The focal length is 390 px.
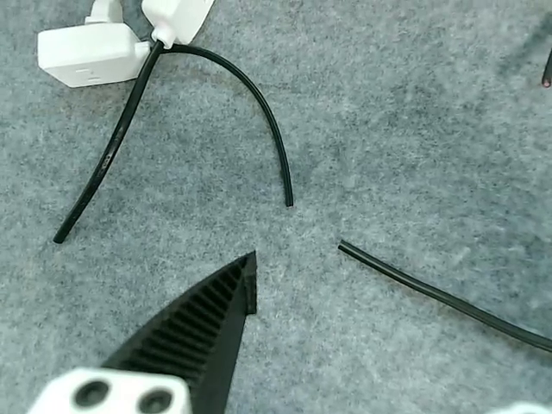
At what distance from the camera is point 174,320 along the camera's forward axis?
98mm

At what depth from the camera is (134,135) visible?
0.218m

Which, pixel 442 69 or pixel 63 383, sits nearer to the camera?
pixel 63 383

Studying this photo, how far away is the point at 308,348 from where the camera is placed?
0.189m

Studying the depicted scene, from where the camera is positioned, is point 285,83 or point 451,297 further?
point 285,83

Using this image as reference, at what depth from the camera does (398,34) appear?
0.197 m

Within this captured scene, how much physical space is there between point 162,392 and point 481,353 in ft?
0.519

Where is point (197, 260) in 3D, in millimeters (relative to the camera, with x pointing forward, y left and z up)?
(205, 41, -28)

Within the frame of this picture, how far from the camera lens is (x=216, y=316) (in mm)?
103

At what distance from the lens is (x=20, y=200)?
8.94 inches

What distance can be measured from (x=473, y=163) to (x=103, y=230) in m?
0.194

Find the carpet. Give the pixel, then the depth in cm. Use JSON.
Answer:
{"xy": [405, 345], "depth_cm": 18.3}

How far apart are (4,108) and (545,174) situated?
0.968 feet

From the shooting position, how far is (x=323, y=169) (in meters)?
0.197

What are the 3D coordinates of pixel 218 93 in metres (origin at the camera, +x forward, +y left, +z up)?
(0.211, 0.031, 0.061)

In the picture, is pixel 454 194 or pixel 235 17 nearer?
pixel 454 194

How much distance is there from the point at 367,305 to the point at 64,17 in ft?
0.781

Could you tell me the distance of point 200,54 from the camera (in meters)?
0.207
